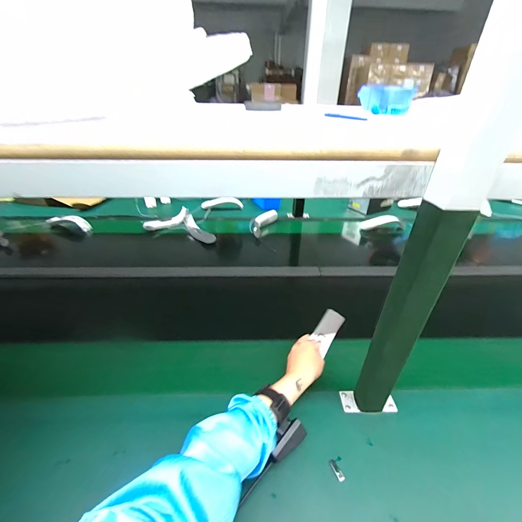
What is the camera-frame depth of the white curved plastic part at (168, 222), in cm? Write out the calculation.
Edge pixels: (143, 229), (188, 210)
Physical size across the line of sight ≈ 21.9 cm
Size in the image = √((188 − 143)² + (229 − 210)²) = 49 px
Focal length ≈ 260 px
Distance from the camera = focal length × physical size ÷ size in the image = 260 × 21.9 ÷ 49 = 116.2 cm
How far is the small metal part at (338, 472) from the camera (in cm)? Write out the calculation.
Edge pixels: (330, 459), (343, 481)
Physical size across the line of sight ≈ 4.0 cm
Size in the image = √((343 − 330)² + (481 − 459)²) = 26 px
Distance from the camera = focal length × physical size ÷ size in the image = 260 × 4.0 ÷ 26 = 40.0 cm
